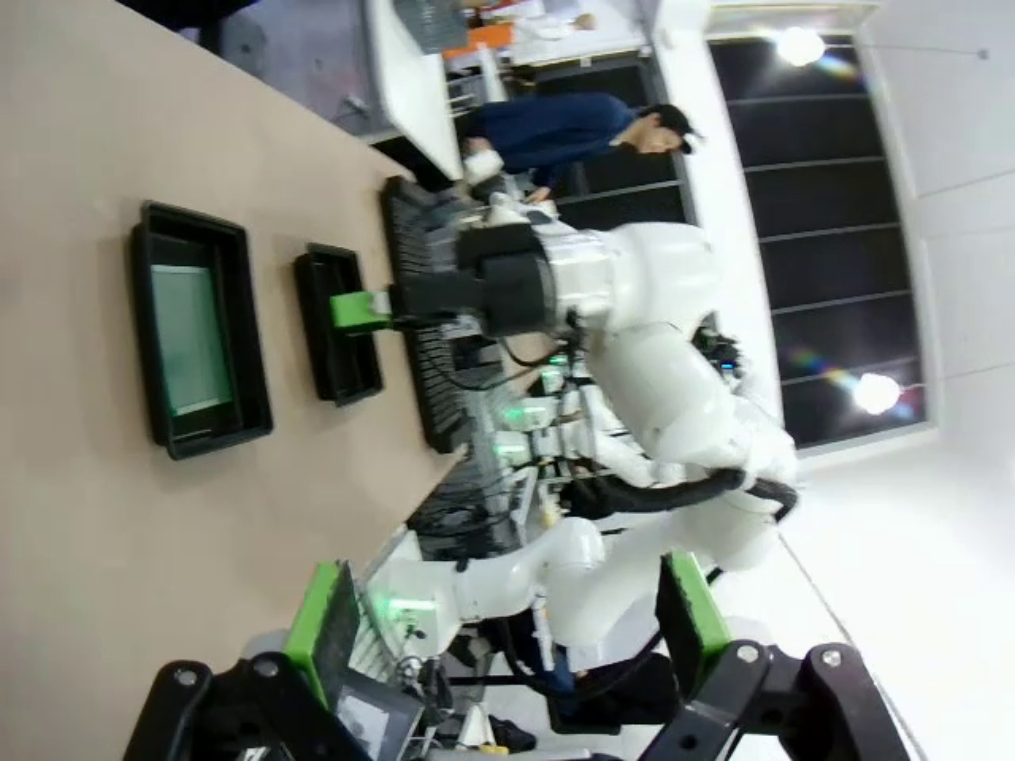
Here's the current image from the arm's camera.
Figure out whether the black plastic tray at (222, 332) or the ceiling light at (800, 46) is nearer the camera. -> the black plastic tray
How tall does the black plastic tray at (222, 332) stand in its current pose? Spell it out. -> three centimetres
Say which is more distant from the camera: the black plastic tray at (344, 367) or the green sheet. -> the black plastic tray
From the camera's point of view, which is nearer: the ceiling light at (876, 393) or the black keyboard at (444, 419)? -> the black keyboard
